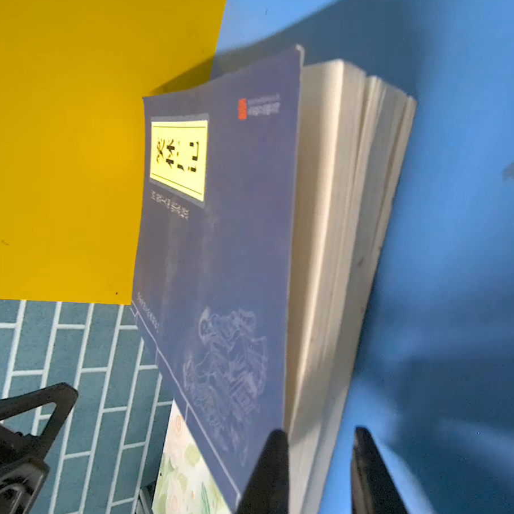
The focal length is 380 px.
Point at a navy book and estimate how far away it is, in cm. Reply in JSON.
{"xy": [222, 130], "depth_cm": 13.8}
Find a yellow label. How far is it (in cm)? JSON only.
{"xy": [177, 137], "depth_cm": 17.9}
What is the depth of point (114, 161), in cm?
22.9
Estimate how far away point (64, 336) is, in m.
0.543
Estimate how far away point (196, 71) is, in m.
0.247
